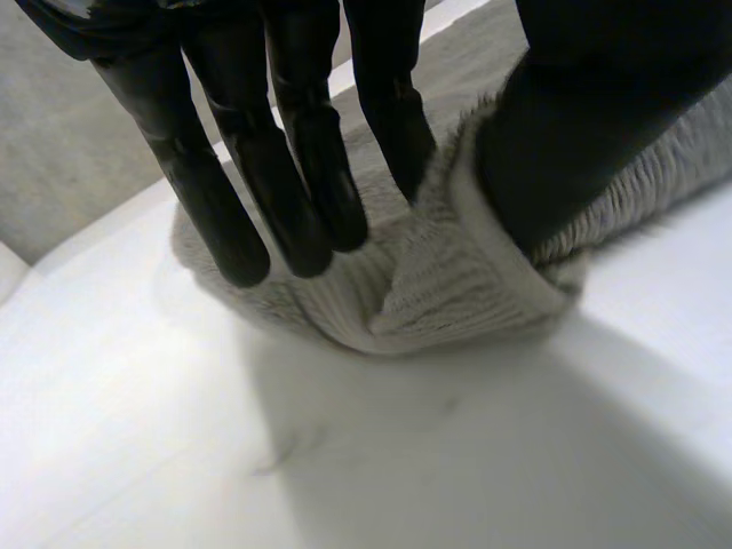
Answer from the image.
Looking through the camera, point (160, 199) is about 52.2 centimetres away.
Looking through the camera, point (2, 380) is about 31.1 centimetres away.
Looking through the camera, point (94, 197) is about 59.7 centimetres away.
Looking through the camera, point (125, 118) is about 57.3 centimetres away.
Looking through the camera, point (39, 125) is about 54.4 centimetres away.
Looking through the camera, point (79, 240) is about 54.3 centimetres away.
